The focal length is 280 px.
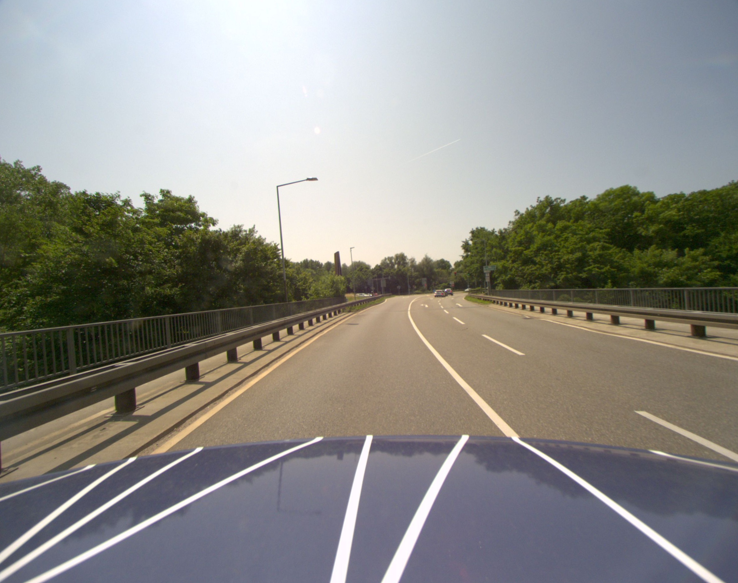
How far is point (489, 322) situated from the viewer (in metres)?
12.1

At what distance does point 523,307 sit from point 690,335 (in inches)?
404

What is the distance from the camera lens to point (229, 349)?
5.72 m

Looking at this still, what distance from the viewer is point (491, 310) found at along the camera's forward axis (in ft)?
57.7

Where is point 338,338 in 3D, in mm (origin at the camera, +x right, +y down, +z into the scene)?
(-1139, 1738, 10349)

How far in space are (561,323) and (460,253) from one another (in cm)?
5056

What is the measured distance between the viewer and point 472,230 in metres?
57.6

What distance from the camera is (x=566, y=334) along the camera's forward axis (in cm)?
872

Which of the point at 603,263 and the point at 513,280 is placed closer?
the point at 603,263

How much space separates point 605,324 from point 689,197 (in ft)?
191

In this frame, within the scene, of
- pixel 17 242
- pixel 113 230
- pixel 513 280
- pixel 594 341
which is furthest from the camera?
pixel 513 280

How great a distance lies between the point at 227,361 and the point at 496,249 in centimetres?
3923

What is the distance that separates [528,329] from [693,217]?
58.9 metres

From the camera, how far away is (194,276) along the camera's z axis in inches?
597

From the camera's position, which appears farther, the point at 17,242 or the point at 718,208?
the point at 718,208

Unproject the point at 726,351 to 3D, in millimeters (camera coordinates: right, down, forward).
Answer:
(7335, 1241, 5782)

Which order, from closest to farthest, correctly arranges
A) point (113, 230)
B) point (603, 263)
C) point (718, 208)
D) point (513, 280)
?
point (113, 230) → point (603, 263) → point (513, 280) → point (718, 208)

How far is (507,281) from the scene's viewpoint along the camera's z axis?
116 feet

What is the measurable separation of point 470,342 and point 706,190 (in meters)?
63.2

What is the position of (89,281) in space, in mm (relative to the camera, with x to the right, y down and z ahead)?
(-13501, -467, 13715)

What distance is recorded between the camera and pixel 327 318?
17193mm

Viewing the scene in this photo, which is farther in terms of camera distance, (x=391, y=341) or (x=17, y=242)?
(x=17, y=242)

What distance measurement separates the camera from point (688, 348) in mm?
6374
